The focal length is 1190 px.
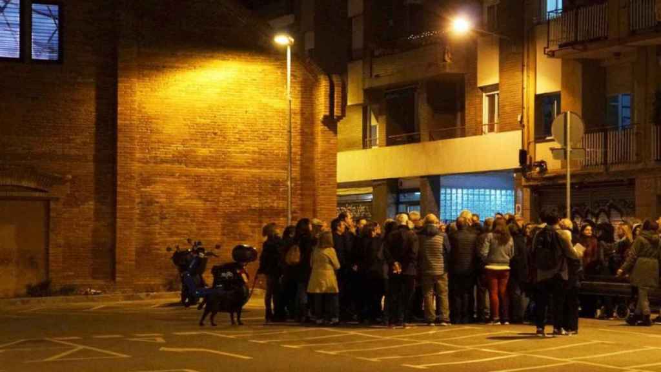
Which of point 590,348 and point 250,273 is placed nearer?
point 590,348

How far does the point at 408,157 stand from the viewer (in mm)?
42062

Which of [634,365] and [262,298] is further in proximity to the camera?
[262,298]

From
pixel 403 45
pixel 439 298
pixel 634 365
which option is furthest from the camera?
pixel 403 45

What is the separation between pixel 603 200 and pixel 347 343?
57.8ft

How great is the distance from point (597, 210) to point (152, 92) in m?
12.7

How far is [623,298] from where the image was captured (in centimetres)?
2189

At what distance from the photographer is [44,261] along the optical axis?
29656 mm

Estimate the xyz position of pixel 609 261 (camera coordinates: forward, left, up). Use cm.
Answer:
(2245, -525, -143)

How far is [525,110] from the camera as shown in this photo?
3562cm

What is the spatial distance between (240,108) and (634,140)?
10552 millimetres

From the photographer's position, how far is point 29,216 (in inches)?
1160

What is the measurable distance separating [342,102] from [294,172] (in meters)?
2.42

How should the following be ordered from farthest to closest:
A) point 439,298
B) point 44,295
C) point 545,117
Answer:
point 545,117, point 44,295, point 439,298

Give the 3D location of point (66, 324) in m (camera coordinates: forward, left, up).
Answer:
(20.84, 4.62, -2.42)

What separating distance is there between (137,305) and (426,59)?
17.0 metres

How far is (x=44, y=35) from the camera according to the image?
98.7 feet

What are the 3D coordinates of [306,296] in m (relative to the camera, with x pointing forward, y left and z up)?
(21.17, 0.43, -1.97)

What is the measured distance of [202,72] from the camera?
3150 cm

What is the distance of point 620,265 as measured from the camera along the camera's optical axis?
22219mm

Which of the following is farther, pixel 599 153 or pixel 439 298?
pixel 599 153

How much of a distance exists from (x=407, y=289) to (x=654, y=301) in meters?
4.70

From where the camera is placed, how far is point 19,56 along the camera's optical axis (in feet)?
97.8
